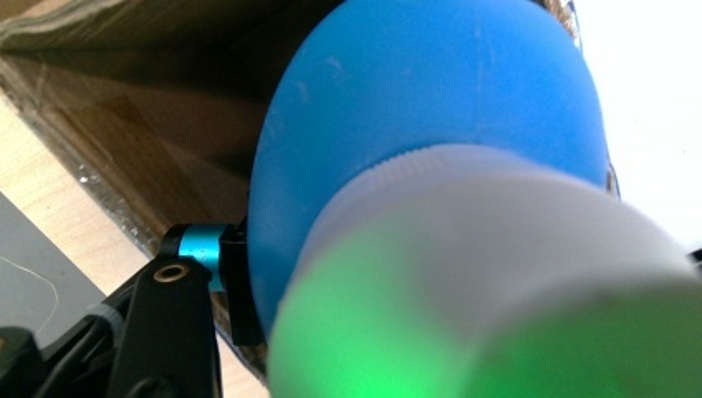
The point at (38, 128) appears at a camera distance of 7 centimetres.
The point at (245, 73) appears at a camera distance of 21 centimetres.
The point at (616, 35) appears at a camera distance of 22 centimetres.
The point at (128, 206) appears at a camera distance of 8 centimetres.
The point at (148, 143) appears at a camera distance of 9 centimetres.
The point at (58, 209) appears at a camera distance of 27 centimetres.
